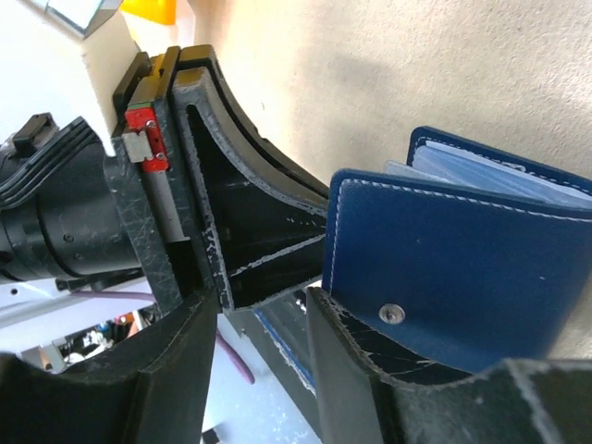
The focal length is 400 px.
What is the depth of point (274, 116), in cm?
26.1
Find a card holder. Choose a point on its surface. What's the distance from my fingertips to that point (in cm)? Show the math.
Where the fingertips would meet: pixel (259, 299), depth: about 14.8 cm
Card holder: pixel (462, 261), depth: about 11.6 cm
Forward = object depth - fingertip depth = 11.6 - 14.8 = -3.2 cm
Right of the fingertips: about 5.9 cm
Down from the fingertips: about -1.6 cm
Total distance = sqrt(forward^2 + right^2 + down^2) = sqrt((-3.2)^2 + 5.9^2 + (-1.6)^2) = 6.9 cm
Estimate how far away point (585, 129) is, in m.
0.11
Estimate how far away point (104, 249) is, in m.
0.15
